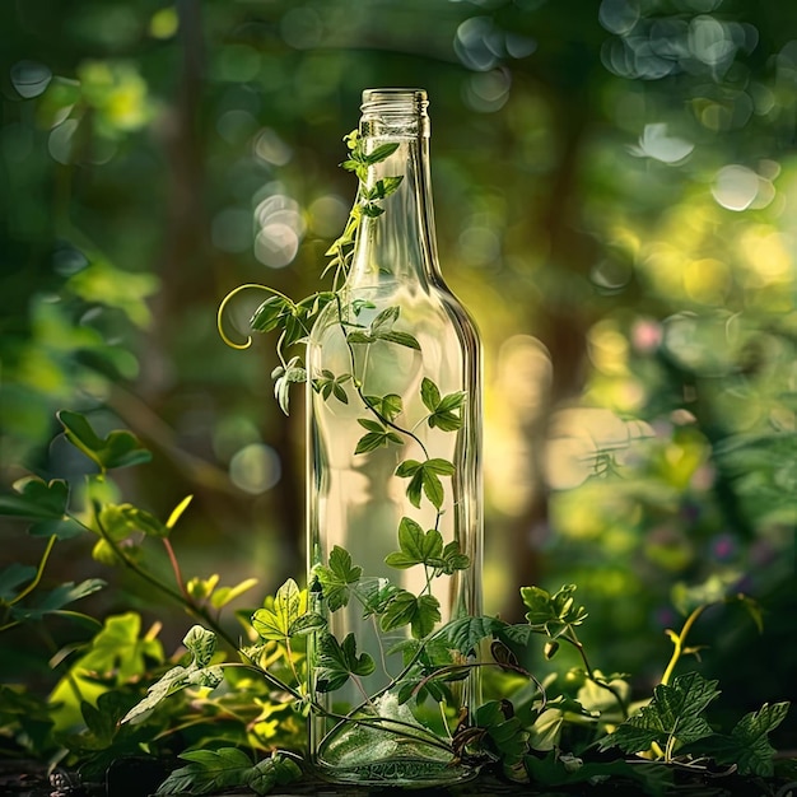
How far off is the plant stem at (x=360, y=386) from the leaf cluster at (x=229, y=773)? Measure in cm.
The distance separating the leaf cluster at (x=229, y=773) and the plant stem at (x=360, y=386) is roughly 17.3 centimetres.
How far is the leaf cluster at (x=229, y=773) from me, looking through this camera? Measure in cm.
The leaf cluster at (x=229, y=773) lies at roughly 72.7 centimetres from the camera.
Kindly provide the distance between the glass bottle at (x=394, y=481) and the ivy leaf at (x=667, y=717). Measure in cm.
The distance of the glass bottle at (x=394, y=481) from the ivy leaf at (x=667, y=717) is about 15.6 centimetres.
What's the as-the-crow-flies distance from the bottle neck at (x=402, y=208) to the surface at (x=792, y=616)? Measure in cm.
Measured point to point, the bottle neck at (x=402, y=208) and the surface at (x=792, y=616) are 39.5 centimetres apart.
Depth reading at the surface at (x=372, y=627)? Measure in cm.
Measured from the camera, the surface at (x=372, y=627) is 77.9 centimetres away.
What's the distance to the ivy leaf at (x=667, y=717) from the camera position? Measure in cm.
The estimated depth of the ivy leaf at (x=667, y=717) from the camera is 73.1 centimetres.
